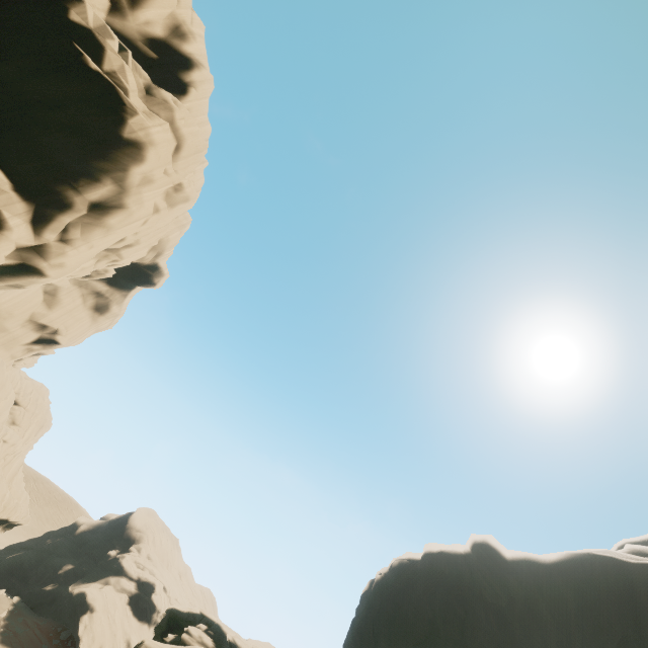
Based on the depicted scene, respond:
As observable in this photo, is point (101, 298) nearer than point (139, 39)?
No

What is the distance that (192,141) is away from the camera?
25312 mm

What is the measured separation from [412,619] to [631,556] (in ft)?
50.7

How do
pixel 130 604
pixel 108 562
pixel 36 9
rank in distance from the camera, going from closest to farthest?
pixel 36 9, pixel 130 604, pixel 108 562

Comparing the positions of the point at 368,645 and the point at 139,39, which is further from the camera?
the point at 368,645

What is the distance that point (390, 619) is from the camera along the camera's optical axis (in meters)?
25.6

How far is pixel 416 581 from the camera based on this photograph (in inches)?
1062

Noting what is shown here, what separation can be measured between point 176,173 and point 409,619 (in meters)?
39.2

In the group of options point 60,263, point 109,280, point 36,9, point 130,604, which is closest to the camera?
point 36,9

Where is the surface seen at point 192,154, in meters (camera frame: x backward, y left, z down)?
(-26.25, 10.62, -13.74)

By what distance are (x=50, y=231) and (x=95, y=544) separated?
72.6 metres

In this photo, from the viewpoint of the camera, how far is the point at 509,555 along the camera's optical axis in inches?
930

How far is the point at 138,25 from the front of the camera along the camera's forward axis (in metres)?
22.1

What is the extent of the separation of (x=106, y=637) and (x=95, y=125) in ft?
221

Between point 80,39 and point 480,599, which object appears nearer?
point 80,39

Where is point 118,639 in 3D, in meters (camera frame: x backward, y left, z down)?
(-48.81, 30.89, 47.52)

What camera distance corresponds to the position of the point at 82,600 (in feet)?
168

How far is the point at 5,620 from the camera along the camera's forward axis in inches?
1870

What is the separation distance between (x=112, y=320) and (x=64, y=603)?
162 feet

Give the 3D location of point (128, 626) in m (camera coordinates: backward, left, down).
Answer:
(-51.41, 31.08, 47.95)

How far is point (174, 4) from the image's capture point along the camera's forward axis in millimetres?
22562

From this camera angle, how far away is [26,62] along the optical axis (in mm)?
17312

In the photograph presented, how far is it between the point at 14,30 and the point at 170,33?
1043 centimetres
